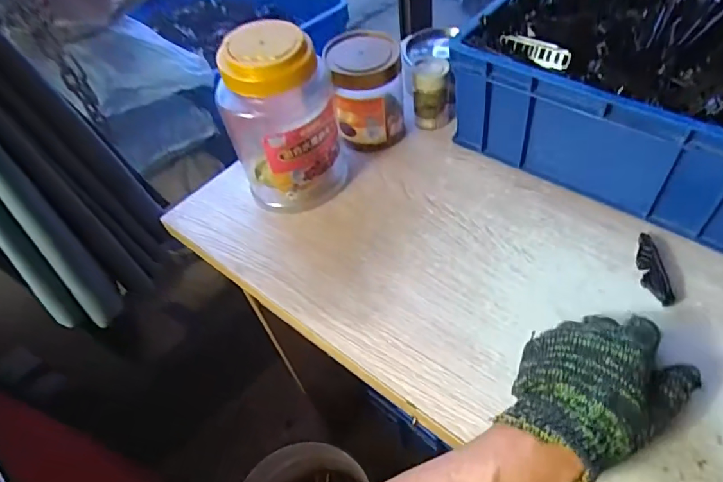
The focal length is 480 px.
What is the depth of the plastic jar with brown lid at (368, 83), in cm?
56.1
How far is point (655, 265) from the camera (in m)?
0.451
